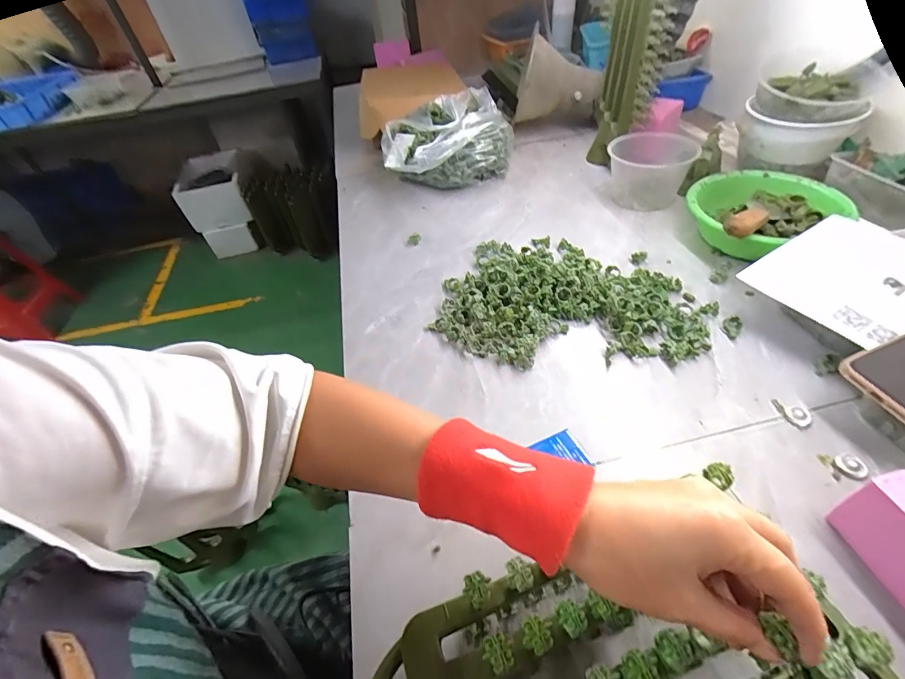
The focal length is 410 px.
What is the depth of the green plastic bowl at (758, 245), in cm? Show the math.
Endpoints: (707, 244), (839, 191)
Physical size: about 21.2 cm
Apparent size = sqrt((839 - 707)^2 + (244 - 191)^2) = 142 px
Depth = focal length * physical size / apparent size = 410 * 21.2 / 142 = 61.2 cm
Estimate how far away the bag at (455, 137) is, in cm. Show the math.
Endpoints: (380, 139), (513, 139)
Physical size: about 27.4 cm
Apparent size = 513 - 380 = 133 px
Depth = focal length * physical size / apparent size = 410 * 27.4 / 133 = 84.5 cm
